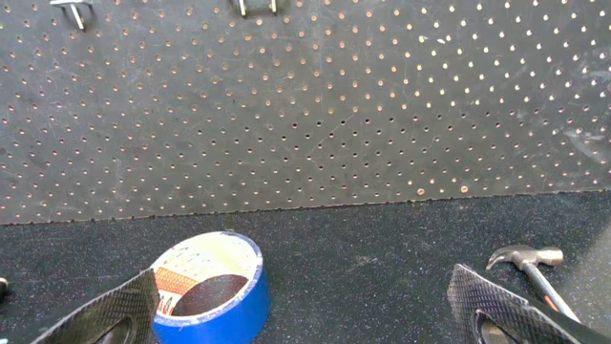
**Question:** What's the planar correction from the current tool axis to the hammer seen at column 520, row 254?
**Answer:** Right 18.5 cm and down 11.4 cm.

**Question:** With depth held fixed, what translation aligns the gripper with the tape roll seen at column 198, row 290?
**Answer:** Left 9.6 cm and down 14.6 cm.

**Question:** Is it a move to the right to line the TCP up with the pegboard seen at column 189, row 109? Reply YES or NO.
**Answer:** NO.

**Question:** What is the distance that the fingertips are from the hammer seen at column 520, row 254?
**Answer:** Approximately 25.6 cm.

